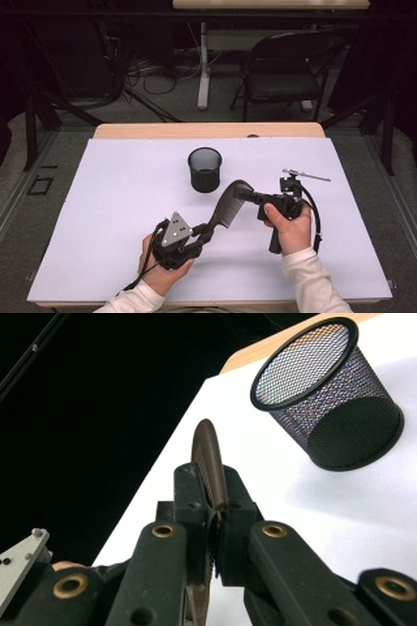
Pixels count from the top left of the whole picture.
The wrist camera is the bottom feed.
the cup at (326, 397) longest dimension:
12.6cm
